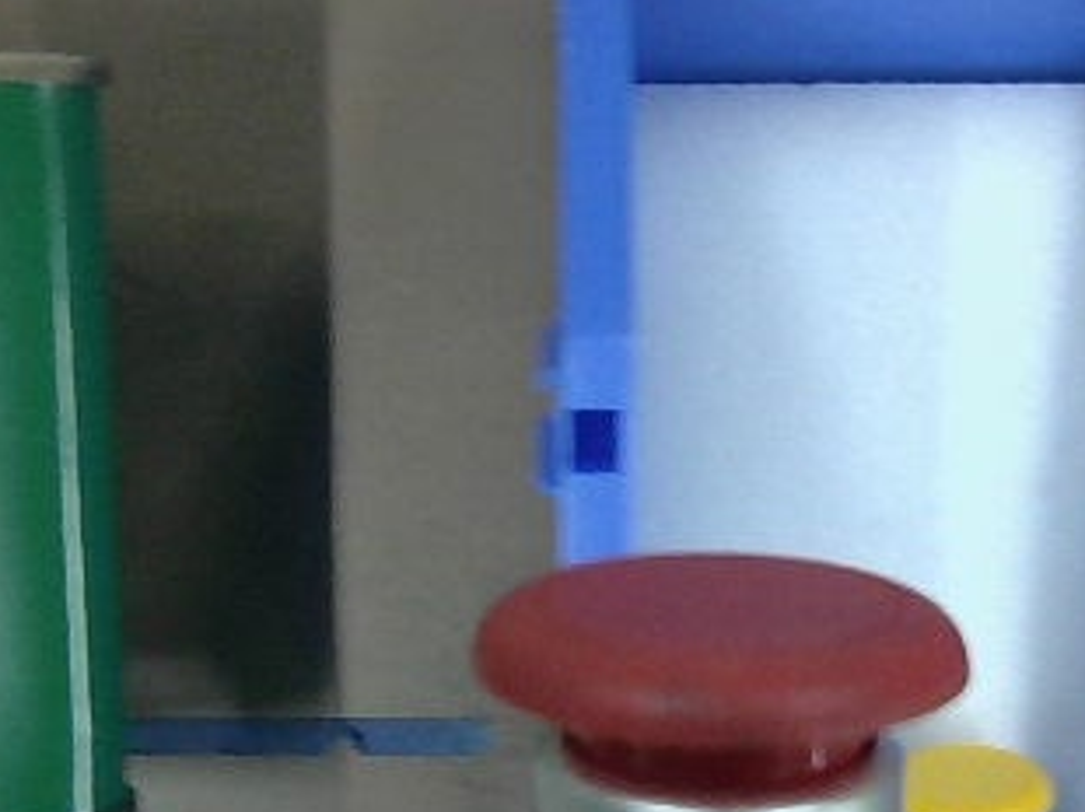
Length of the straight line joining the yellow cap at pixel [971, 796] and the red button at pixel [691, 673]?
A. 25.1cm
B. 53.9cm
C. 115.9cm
A. 25.1cm
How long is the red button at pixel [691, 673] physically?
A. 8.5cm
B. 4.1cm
B. 4.1cm
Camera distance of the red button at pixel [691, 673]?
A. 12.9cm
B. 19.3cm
A. 12.9cm
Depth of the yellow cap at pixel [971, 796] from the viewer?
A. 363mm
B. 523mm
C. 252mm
A. 363mm
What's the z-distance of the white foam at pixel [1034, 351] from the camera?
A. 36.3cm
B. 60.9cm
A. 36.3cm
